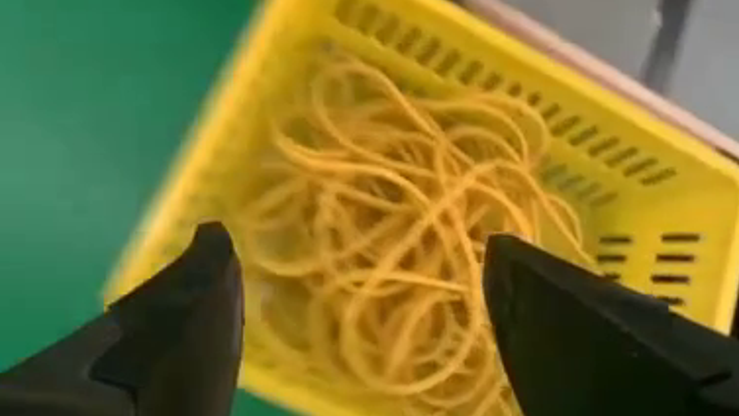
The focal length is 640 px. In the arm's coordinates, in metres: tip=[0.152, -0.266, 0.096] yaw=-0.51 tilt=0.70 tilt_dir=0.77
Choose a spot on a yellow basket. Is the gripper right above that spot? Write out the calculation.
Yellow basket: at (663, 197)
Going straight down, the gripper lands at: (289, 289)
Error right in the picture ≈ 0.120 m
Error up in the picture ≈ 0.032 m
Picture right, in the arm's axes = (cos(yaw), sin(yaw)) = (cos(-0.51), sin(-0.51)) = (0.873, -0.488)
Picture up, in the arm's axes = (-sin(yaw), cos(yaw)) = (0.488, 0.873)
Move = error right × picture right + error up × picture up = 0.120 × (0.873, -0.488) + 0.032 × (0.488, 0.873) = (0.120, -0.031) m
New position = tip + move = (0.152, -0.266) + (0.120, -0.031) = (0.272, -0.297) m
Length of the move = √(0.120² + (-0.031)²) = 0.124 m
Lined up (within 0.02 m)? 0.124 ≥ 0.02, so no
